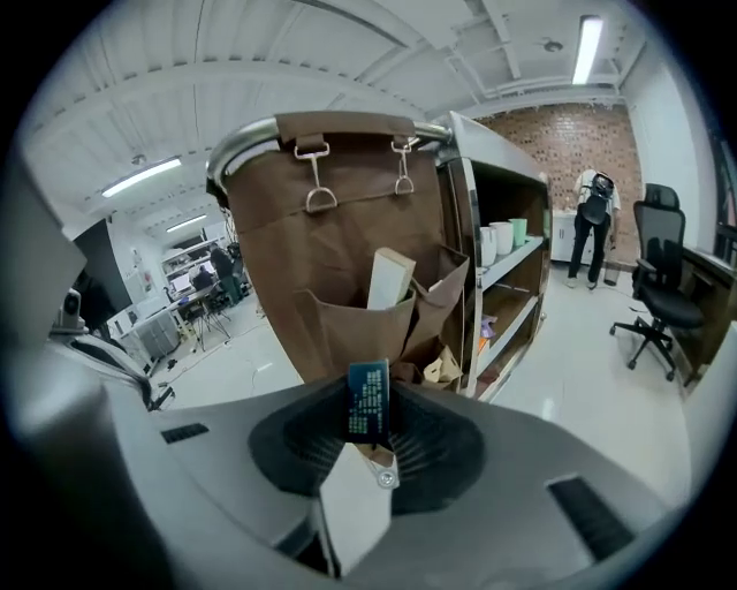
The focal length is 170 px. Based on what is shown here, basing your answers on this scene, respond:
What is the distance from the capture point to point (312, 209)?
0.482ft

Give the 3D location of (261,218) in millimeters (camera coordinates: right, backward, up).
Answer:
(-107, -147, 74)

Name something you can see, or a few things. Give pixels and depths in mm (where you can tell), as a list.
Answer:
- cream box (388, 279): 139 mm
- flat dark-blue packet (370, 398)

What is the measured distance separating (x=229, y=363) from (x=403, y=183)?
2286 millimetres

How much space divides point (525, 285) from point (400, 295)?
0.96m

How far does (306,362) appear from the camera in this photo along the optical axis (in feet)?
0.72

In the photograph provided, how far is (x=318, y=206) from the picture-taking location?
148mm

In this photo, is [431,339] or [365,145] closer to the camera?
[365,145]

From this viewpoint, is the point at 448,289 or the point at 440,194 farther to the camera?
the point at 440,194

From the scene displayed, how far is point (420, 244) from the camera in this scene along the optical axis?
0.23 meters

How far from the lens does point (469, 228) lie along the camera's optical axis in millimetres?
244

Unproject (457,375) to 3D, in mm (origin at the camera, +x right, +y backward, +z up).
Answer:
(137, -240, -129)

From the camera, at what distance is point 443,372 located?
257 millimetres

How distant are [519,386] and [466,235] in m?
0.98

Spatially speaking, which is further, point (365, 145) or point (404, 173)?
point (404, 173)

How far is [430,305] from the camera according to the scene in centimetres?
19.9

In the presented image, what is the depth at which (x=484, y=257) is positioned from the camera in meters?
0.37

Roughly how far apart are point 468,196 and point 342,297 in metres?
0.24
